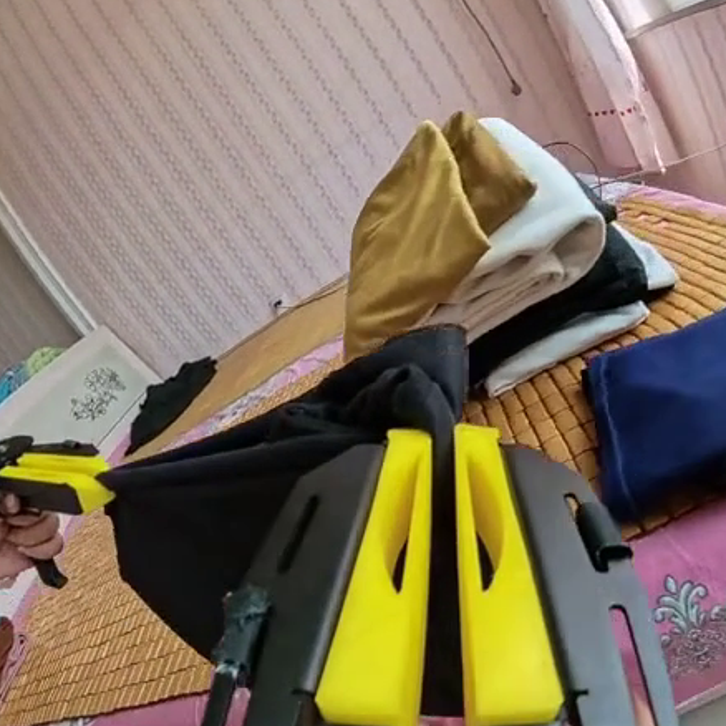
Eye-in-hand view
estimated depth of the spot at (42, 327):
2.19 meters
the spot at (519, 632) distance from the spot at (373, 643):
0.02 meters
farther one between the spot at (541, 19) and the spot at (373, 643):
the spot at (541, 19)
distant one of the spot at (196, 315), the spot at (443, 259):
the spot at (196, 315)
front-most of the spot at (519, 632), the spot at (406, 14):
the spot at (519, 632)
